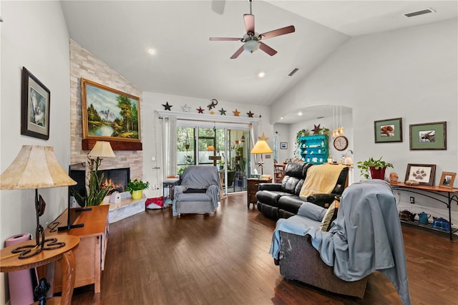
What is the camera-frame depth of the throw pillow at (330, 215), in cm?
207.6
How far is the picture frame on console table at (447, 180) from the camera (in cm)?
346.7
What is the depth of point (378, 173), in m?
4.01
